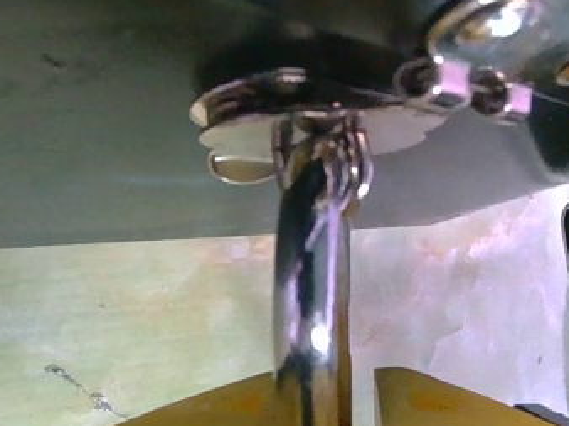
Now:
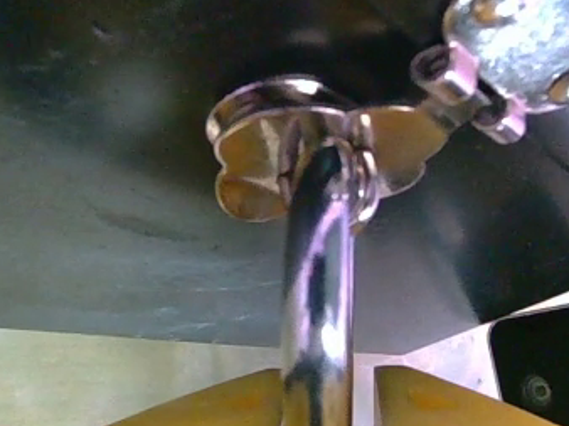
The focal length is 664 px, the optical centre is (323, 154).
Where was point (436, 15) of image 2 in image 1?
moved
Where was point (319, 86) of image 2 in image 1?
moved
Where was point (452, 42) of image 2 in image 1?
moved
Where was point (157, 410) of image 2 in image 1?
on the gripper
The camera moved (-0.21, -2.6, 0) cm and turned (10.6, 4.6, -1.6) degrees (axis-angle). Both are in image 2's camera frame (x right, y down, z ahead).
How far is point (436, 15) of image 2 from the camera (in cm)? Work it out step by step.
Match in image 1: it moved, so can't triangulate
Depth: about 6.4 cm
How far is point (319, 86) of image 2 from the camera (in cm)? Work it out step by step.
Match in image 1: it moved, so can't triangulate
Depth: about 6.9 cm
